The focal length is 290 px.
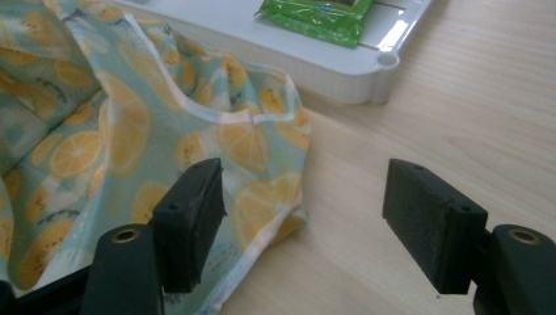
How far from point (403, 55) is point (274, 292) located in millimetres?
218

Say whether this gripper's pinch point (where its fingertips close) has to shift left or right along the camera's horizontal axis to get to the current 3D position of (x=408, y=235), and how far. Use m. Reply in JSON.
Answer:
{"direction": "right", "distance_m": 0.031}

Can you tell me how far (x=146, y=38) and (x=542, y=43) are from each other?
1.025ft

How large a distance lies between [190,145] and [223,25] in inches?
7.58

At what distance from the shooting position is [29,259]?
0.205m

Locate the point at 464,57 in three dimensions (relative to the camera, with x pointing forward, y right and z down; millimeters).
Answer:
(237, 157, -84)

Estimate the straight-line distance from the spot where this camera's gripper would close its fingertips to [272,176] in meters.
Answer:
0.059

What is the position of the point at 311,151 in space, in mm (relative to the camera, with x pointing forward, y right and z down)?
(214, 25, -4)

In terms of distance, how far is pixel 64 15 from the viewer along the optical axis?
18.4cm

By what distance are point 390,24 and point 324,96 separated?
4.16 inches

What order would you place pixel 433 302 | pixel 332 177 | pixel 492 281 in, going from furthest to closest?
pixel 332 177
pixel 433 302
pixel 492 281

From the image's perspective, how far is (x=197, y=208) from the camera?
0.074m

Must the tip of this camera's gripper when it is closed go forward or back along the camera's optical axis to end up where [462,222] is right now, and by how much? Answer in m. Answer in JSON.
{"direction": "back", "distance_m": 0.045}

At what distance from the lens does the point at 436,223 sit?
0.073 meters

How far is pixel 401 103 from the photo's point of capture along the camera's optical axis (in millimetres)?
223

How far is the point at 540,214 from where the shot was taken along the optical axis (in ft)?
0.553

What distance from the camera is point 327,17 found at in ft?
0.868

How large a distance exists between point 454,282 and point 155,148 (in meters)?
0.147

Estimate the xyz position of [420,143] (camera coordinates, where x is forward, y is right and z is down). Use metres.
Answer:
(0.204, 0.102, -0.010)

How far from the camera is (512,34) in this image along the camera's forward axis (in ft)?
0.793

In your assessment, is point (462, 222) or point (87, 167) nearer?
point (462, 222)

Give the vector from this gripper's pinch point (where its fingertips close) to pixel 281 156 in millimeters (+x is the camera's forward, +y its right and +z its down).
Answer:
(64, -7, -7)

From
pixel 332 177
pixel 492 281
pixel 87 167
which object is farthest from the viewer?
pixel 87 167

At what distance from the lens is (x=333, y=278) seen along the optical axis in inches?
6.63

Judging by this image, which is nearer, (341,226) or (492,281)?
(492,281)

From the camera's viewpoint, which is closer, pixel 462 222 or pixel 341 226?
pixel 462 222

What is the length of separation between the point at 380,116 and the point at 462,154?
6.1 cm
